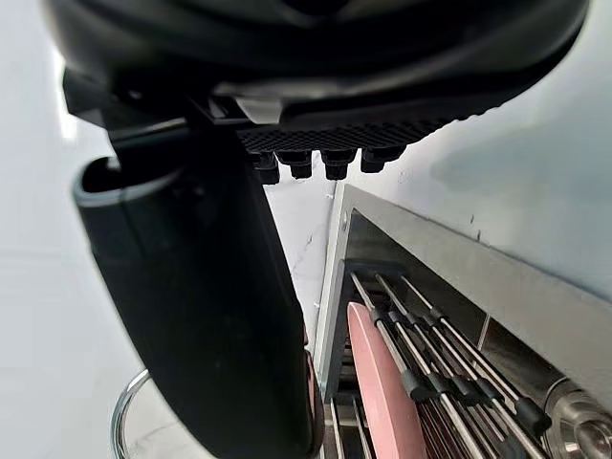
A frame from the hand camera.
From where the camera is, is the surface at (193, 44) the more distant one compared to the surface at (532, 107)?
No
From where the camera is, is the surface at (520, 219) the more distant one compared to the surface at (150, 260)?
Yes
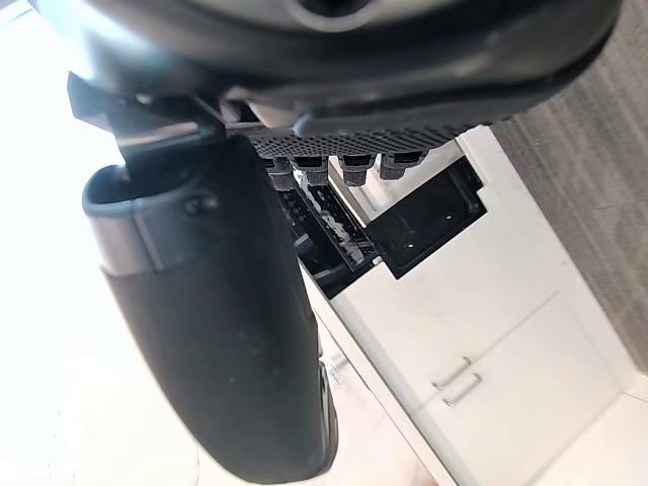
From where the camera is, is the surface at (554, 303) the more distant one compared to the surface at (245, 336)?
Yes
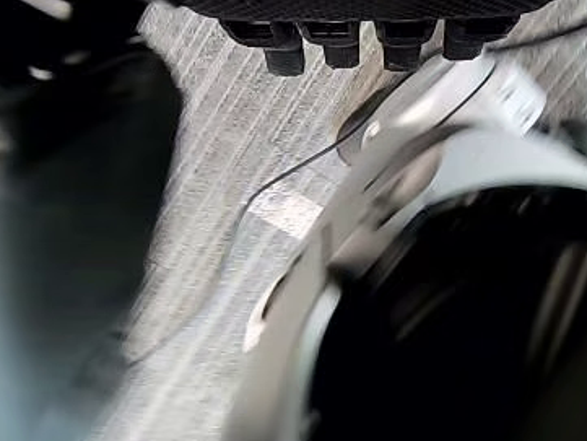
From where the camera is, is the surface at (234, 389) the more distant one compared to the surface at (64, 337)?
Yes
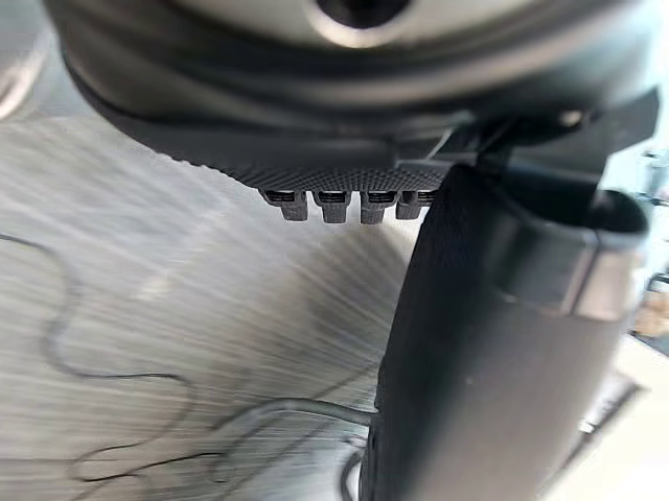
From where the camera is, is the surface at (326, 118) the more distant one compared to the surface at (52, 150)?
No
